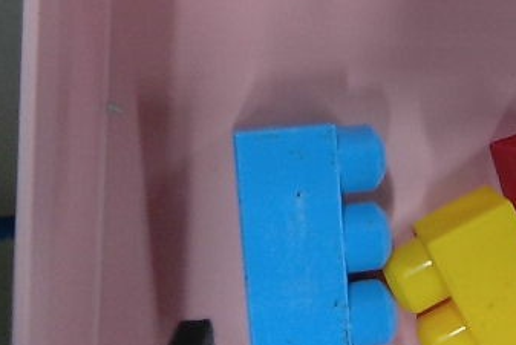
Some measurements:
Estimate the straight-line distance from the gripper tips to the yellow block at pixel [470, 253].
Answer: ~5.7 inches
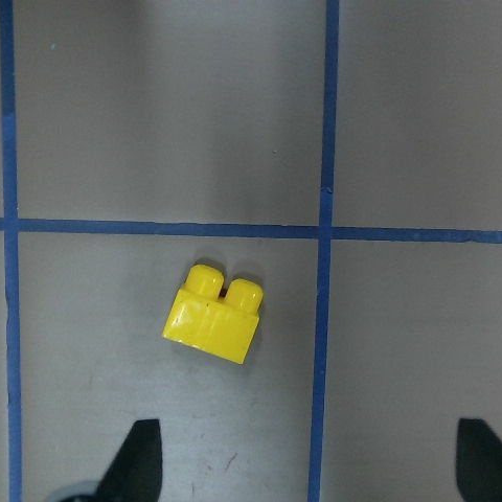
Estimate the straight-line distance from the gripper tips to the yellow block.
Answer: ~7.9 inches
